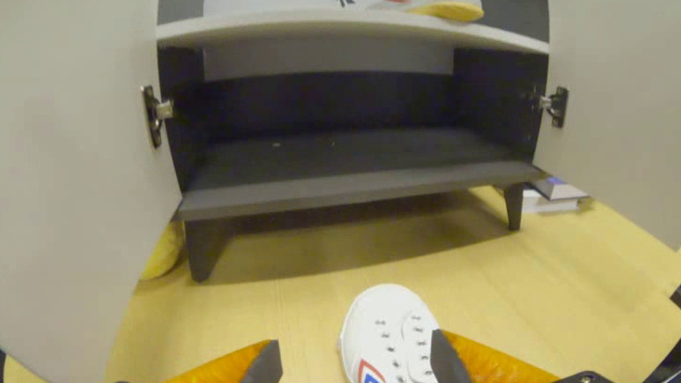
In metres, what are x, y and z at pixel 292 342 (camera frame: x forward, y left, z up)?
(0.230, 0.043, -0.150)

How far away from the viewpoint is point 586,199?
43.9 centimetres

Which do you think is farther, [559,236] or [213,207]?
[559,236]

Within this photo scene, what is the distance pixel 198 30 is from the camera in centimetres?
20.4

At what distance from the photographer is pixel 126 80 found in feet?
0.511

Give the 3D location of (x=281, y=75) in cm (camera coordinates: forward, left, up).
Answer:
(45.2, 9.8, 21.8)

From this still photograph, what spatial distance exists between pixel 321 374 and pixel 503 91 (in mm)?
465

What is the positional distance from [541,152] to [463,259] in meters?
0.183

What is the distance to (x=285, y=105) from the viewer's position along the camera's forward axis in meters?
0.478

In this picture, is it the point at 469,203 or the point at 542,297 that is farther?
the point at 469,203

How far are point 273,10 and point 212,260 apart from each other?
0.310 meters

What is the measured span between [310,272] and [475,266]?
0.613 ft

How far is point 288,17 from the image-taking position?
216 mm

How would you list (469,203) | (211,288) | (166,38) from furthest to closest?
1. (469,203)
2. (211,288)
3. (166,38)

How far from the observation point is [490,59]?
394 millimetres

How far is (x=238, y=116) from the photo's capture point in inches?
18.32

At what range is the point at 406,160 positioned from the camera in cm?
34.3
